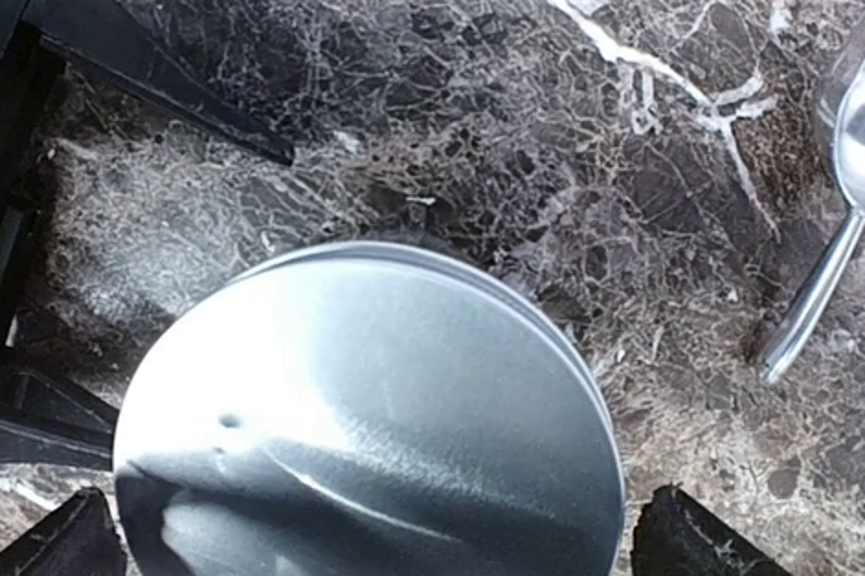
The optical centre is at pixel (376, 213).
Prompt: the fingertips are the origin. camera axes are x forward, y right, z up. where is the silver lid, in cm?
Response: (-0.4, -0.2, 1.6)

